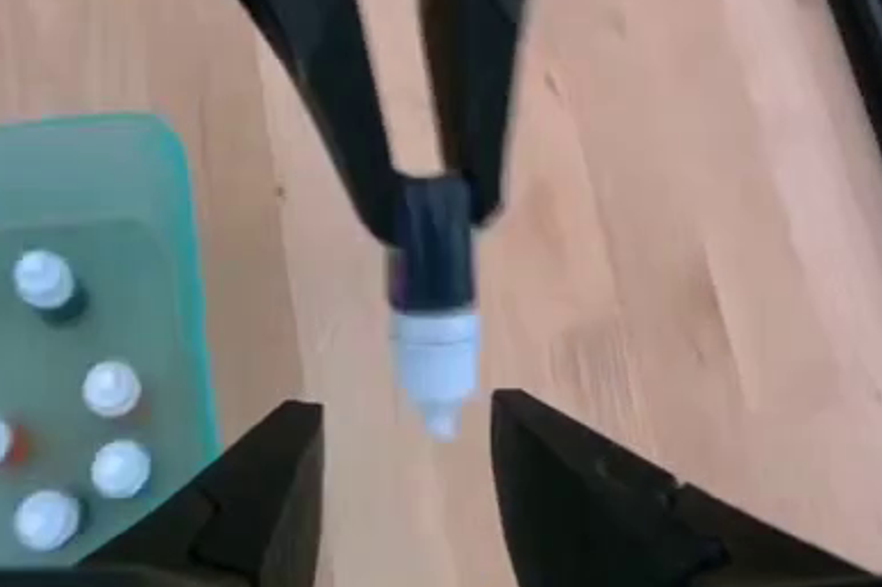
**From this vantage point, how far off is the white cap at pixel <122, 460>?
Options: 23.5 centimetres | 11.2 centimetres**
23.5 centimetres

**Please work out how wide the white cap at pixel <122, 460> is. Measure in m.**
0.018 metres.

